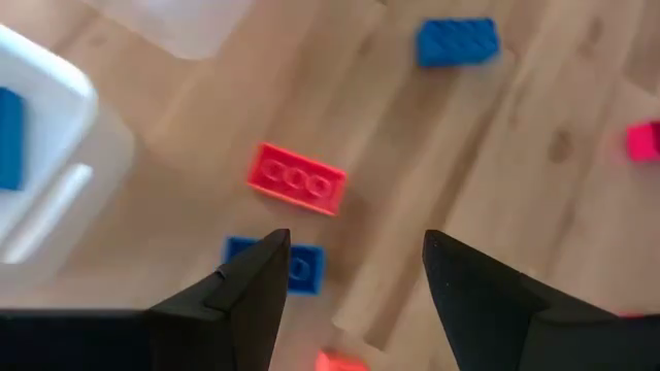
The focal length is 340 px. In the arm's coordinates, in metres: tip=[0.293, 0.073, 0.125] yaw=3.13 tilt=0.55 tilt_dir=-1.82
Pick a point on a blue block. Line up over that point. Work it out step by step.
Blue block: pixel (305, 270)
Spot straight below the gripper: (322, 248)
Gap right in the image ≈ -0.011 m
Gap up in the image ≈ -0.015 m
Image right, in the arm's axes = (cos(yaw), sin(yaw)) = (cos(3.13), sin(3.13)) = (-1.000, 0.012)
Image up, in the arm's axes = (-sin(yaw), cos(yaw)) = (-0.012, -1.000)
Move = gap right × image right + gap up × image up = -0.011 × (-1.000, 0.012) + (-0.015) × (-0.012, -1.000) = (0.011, 0.015) m
Goal = tip + move = (0.293, 0.073) + (0.011, 0.015) = (0.304, 0.088) m
Distance to move = √(0.011² + 0.015²) = 0.019 m
Lined up already (within 0.02 m)? 0.019 < 0.02, so yes
